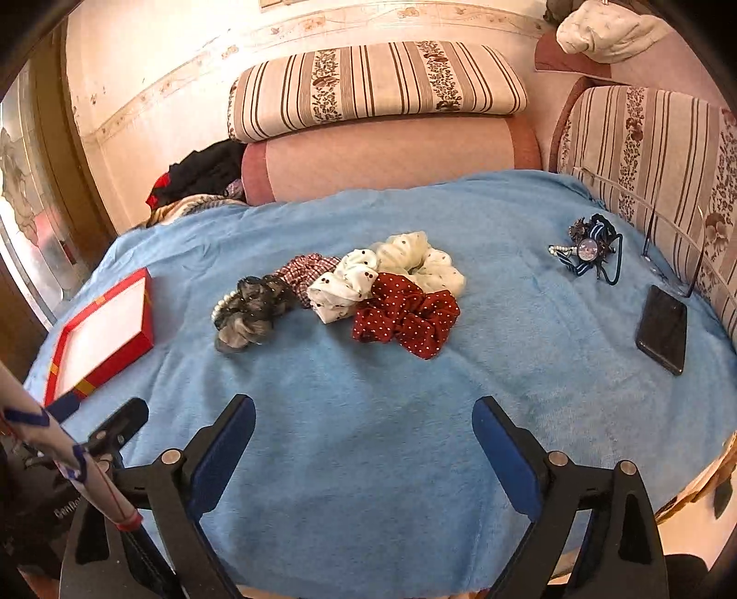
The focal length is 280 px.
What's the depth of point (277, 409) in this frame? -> 22.9 cm
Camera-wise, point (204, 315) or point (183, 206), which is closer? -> Point (204, 315)
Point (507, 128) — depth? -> 53.0 cm
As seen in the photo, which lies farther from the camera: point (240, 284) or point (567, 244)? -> Point (567, 244)
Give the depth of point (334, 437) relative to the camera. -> 20.5 cm
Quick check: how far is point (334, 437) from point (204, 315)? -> 26.0 cm
